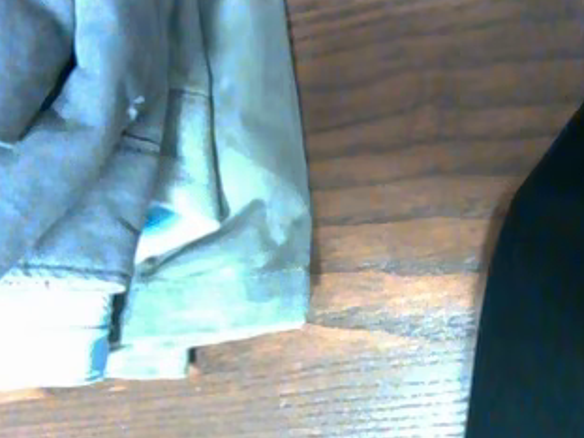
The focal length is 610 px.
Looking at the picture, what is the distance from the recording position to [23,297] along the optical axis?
0.177 m

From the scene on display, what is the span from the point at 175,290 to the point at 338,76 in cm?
8.1

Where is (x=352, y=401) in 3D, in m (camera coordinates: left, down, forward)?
(-0.019, 0.057, 0.188)

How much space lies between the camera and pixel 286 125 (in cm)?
18.9

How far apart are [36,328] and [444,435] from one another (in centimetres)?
12.0

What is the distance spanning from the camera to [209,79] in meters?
0.187

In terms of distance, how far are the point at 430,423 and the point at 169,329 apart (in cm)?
8.3

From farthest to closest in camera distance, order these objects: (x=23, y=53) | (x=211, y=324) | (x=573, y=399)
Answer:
(x=211, y=324) > (x=573, y=399) > (x=23, y=53)

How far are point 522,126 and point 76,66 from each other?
0.382 feet

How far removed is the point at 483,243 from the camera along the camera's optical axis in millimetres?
174

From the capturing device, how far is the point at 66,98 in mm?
144

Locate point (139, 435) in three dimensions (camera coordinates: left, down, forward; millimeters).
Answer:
(51, 74, 216)

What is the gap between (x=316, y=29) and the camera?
19.5 centimetres

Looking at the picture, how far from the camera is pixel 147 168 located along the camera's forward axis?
0.168m

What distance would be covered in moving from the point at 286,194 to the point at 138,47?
0.194 feet

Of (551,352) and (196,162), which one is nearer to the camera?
(551,352)

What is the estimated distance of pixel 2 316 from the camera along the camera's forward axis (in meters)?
0.181

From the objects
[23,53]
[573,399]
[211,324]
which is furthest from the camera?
[211,324]

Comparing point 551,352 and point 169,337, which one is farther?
point 169,337

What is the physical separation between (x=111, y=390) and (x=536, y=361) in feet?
0.468

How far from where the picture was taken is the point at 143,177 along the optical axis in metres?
0.167

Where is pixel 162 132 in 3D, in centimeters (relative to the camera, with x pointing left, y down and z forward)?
(3.4, -2.3, 17.6)

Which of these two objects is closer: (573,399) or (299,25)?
(573,399)
